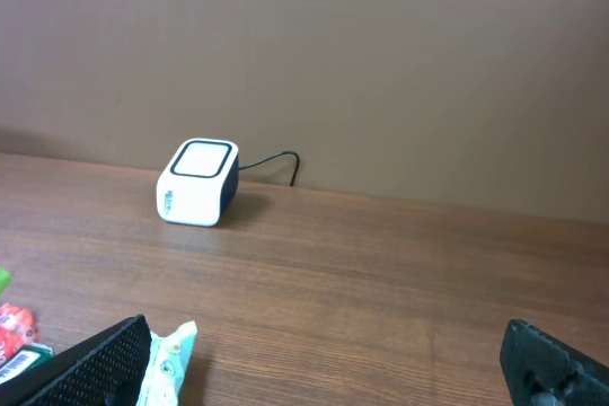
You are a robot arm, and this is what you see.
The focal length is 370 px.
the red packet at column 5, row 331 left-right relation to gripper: left
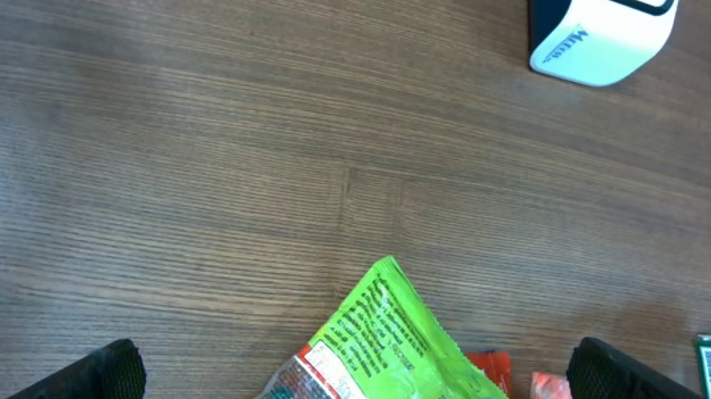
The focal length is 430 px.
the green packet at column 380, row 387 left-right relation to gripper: right
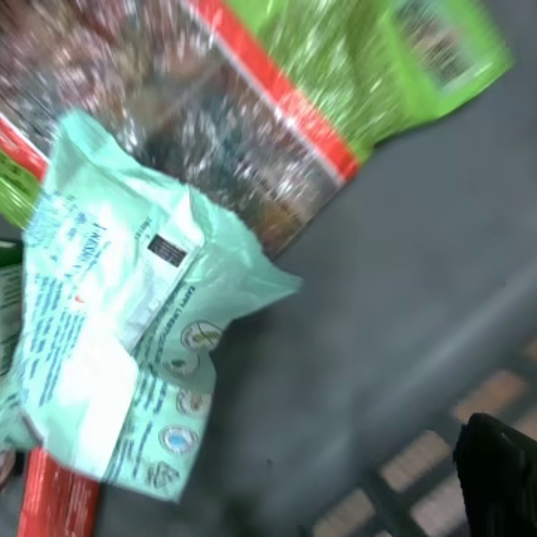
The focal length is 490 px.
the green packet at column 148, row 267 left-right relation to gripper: left
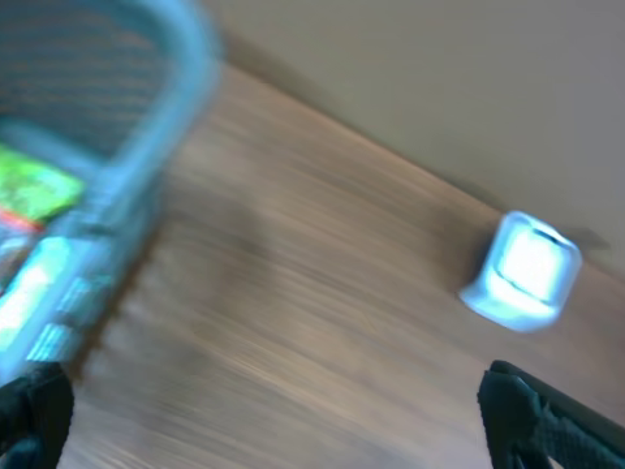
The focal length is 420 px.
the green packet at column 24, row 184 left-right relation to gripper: left
